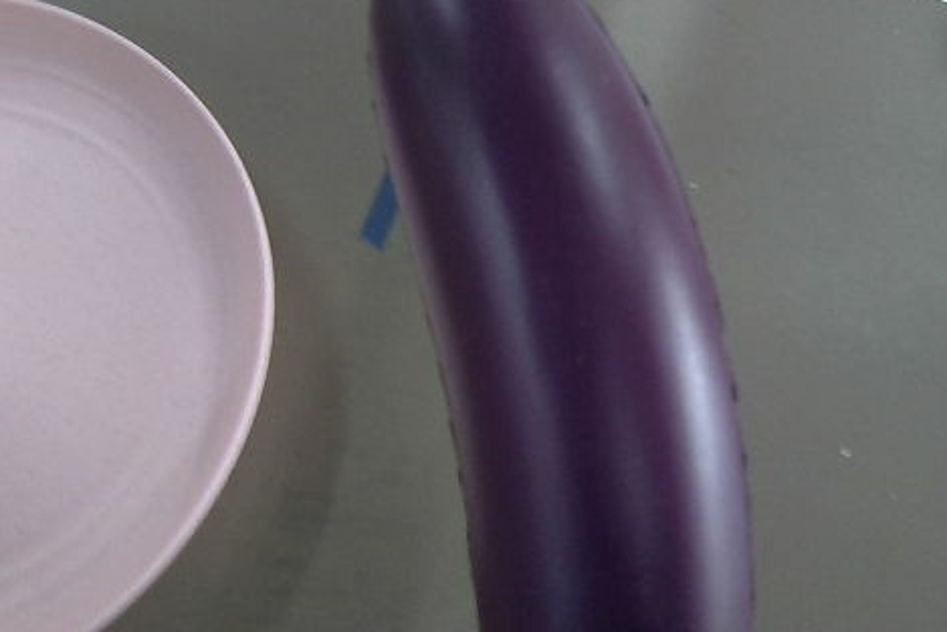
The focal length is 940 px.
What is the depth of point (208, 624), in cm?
29.0
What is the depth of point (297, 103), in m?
0.353
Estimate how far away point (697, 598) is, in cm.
9.5
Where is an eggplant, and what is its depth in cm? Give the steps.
Location: (568, 287)
Edge pixels: (436, 346), (713, 291)
Size in pixels = sqrt((713 - 436)**2 + (346 - 291)**2) = 282 px
True size ~ 3.1 cm
Distance = focal length * true size / size in pixels = 940 * 3.1 / 282 = 10.3 cm
